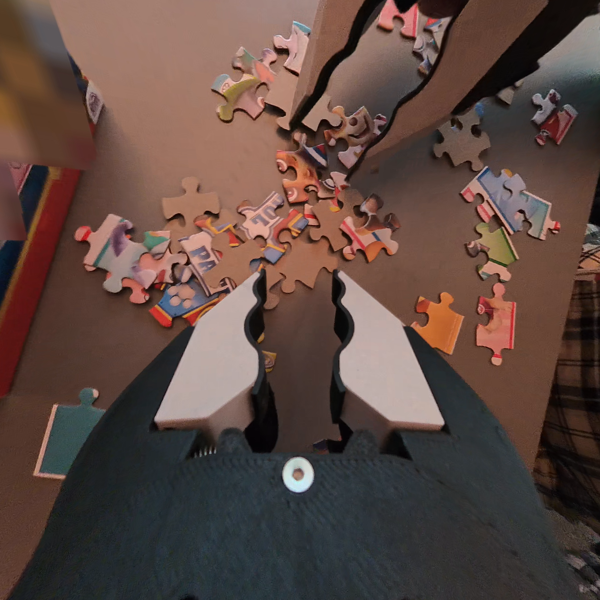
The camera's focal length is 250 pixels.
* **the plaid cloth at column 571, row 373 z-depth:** 27.1 cm.
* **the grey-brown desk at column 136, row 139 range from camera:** 15.7 cm.
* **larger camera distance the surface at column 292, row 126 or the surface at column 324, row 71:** The surface at column 292, row 126.
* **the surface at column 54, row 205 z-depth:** 13.6 cm.
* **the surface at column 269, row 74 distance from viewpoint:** 17.5 cm.
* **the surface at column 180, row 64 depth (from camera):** 16.4 cm.
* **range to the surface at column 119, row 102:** 15.6 cm.
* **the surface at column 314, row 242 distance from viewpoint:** 17.6 cm.
